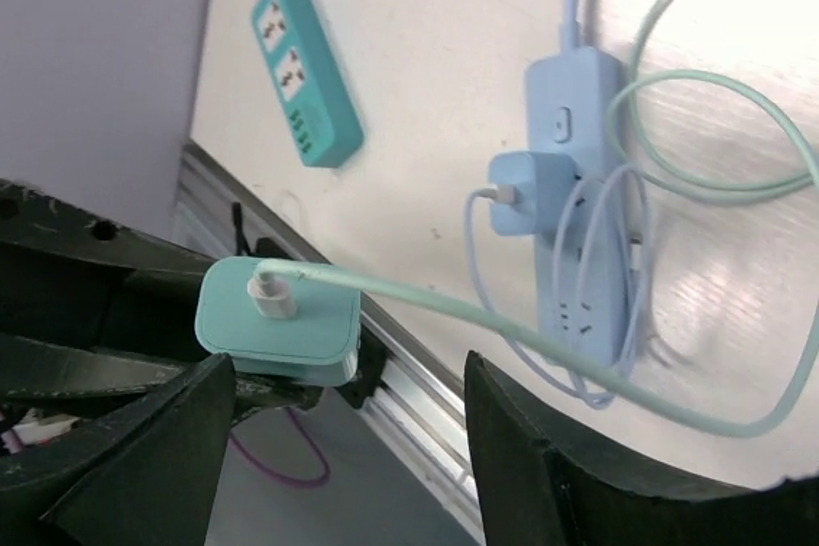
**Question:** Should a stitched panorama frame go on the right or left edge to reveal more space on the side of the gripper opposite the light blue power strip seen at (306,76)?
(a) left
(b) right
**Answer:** (b)

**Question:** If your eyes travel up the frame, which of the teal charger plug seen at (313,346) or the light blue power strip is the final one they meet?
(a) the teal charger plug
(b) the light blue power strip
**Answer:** (b)

